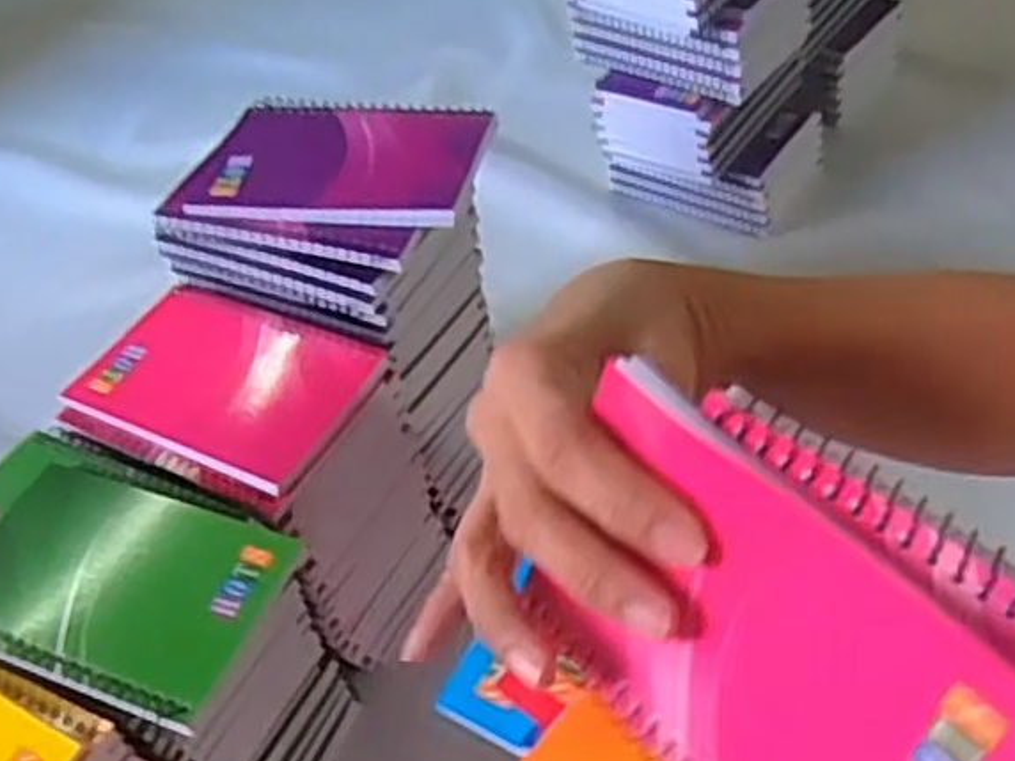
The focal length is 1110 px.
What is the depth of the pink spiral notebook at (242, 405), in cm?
50.5
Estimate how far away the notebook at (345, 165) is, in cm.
52.3
